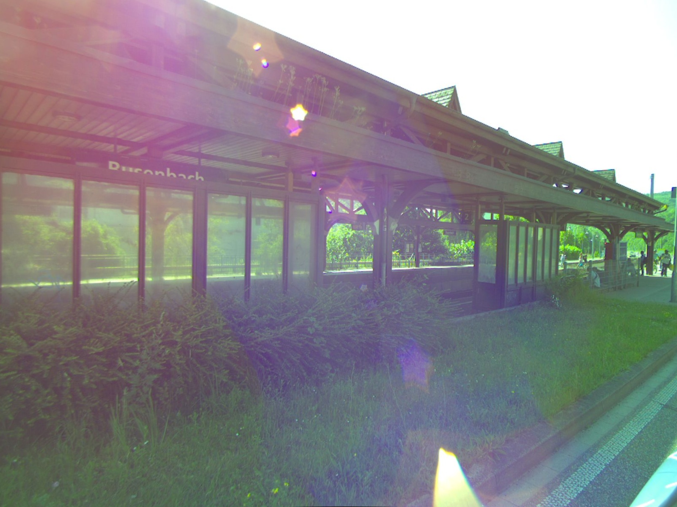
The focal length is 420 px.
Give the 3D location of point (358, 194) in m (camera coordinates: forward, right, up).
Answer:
(8.85, 0.42, 1.20)

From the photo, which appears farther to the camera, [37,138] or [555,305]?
[555,305]

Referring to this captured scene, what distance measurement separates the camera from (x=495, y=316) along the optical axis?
348 inches

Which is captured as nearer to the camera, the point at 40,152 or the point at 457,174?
the point at 40,152

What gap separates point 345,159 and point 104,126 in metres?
3.23

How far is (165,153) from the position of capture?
6.05 meters

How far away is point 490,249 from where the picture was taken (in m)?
10.9

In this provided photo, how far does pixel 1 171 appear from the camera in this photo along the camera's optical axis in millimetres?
3683

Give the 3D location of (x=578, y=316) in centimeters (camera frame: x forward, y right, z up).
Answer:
(836, 483, -122)

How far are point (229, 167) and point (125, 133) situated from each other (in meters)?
2.51

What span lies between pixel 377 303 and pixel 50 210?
364 cm

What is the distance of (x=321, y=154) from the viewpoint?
6.10m

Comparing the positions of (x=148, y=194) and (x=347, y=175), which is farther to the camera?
(x=347, y=175)

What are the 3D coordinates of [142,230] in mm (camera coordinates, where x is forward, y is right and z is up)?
(4487, -2077, 232)

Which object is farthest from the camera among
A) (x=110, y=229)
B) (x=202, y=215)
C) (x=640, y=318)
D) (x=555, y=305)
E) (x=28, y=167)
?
(x=555, y=305)

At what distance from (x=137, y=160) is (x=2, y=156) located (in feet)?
6.59

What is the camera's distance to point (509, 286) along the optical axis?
10586mm

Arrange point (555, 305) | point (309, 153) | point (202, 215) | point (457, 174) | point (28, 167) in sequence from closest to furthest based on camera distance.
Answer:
point (28, 167) < point (202, 215) < point (309, 153) < point (457, 174) < point (555, 305)

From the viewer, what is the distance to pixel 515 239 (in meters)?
10.8

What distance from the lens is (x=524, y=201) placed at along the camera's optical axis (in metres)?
12.2

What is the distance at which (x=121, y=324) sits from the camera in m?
10.4

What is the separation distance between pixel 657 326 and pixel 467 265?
89.1ft

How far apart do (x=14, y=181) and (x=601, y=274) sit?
1735 centimetres
